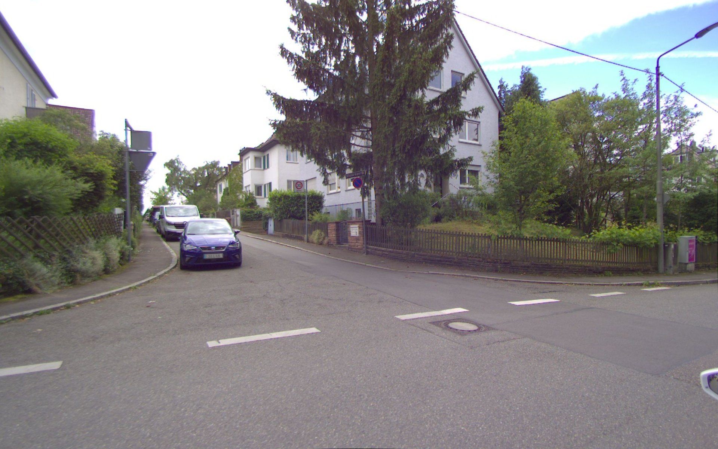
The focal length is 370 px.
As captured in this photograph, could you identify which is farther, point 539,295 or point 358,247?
point 358,247

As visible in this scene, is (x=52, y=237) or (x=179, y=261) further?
(x=179, y=261)

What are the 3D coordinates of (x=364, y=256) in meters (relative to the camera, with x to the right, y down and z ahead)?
(0.09, 1.02, 13.63)

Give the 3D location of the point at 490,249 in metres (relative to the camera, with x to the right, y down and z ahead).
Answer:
(4.49, 0.75, 12.83)

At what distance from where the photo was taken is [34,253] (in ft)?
24.1

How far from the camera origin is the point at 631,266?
13.2 m

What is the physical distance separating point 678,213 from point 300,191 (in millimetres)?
20368

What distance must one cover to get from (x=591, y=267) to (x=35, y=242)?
603 inches

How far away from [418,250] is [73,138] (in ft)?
40.9

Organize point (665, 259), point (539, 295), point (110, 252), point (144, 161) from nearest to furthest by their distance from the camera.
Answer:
point (539, 295) < point (110, 252) < point (144, 161) < point (665, 259)

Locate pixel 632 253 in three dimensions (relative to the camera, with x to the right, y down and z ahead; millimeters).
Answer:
(9739, 921, 13222)

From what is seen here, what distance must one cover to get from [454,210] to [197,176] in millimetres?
57465

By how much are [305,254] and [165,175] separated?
205ft

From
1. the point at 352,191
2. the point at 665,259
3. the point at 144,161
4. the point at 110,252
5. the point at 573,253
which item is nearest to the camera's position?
the point at 110,252

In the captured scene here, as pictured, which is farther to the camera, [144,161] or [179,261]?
[144,161]

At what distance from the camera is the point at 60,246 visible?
26.5ft

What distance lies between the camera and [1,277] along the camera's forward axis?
261 inches

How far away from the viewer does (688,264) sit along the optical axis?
14.8m

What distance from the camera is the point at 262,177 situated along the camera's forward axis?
39369mm

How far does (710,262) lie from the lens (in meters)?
16.7

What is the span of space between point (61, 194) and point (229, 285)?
472cm

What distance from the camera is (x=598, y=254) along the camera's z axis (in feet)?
41.6

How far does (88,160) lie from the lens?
10.9 meters
